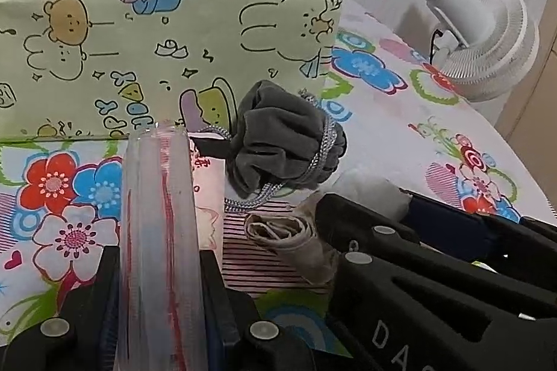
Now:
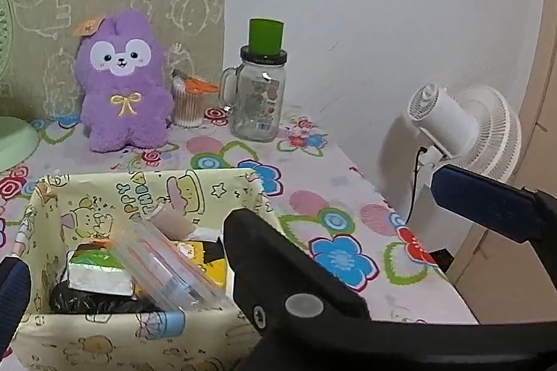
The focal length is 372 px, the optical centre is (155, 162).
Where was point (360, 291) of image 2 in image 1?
[390, 94]
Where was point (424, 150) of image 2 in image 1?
[439, 33]
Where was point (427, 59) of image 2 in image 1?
out of view
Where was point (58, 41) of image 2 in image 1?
out of view
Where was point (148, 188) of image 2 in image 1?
out of view
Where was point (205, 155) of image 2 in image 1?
out of view
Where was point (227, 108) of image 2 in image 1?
out of view
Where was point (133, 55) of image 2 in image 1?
out of view
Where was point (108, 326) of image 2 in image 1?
out of view
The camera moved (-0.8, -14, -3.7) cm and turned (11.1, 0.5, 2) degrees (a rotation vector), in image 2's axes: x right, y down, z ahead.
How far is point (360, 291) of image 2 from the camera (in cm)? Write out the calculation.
In image 1: (390, 94)
Lens distortion: too large to triangulate
Depth ≈ 31.2 cm
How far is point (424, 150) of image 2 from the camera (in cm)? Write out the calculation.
In image 1: (439, 33)
Lens distortion: too large to triangulate
Depth ≈ 62.8 cm
